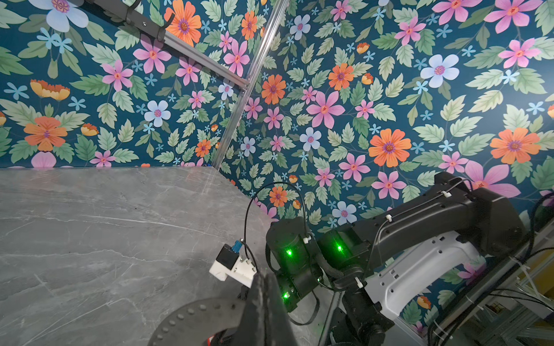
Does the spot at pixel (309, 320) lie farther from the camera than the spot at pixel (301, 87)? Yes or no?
no
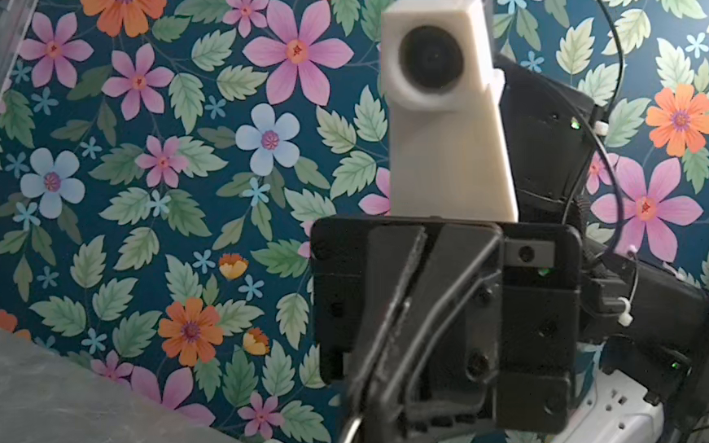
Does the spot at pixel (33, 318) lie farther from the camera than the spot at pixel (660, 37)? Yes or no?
yes
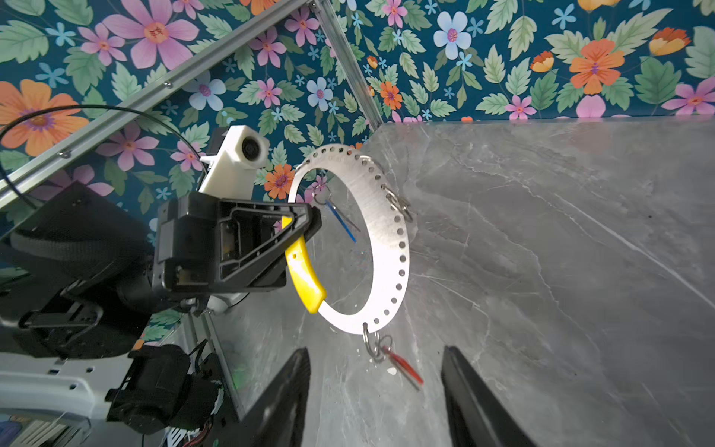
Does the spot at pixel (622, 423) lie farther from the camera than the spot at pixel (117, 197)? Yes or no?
no
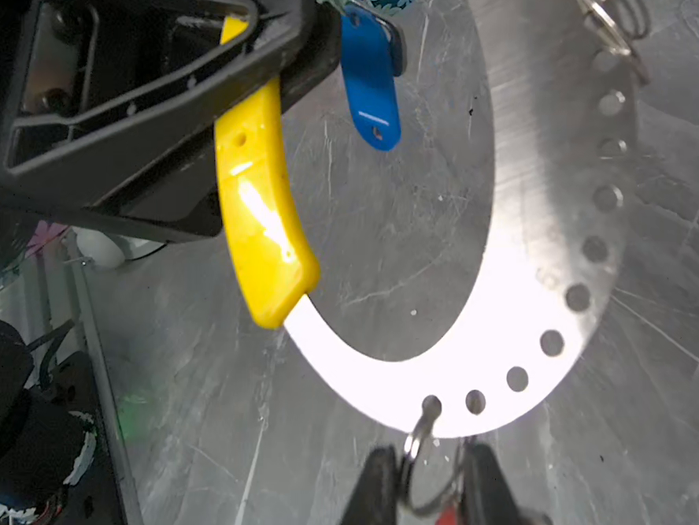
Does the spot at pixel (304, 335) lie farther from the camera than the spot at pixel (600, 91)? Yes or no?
yes
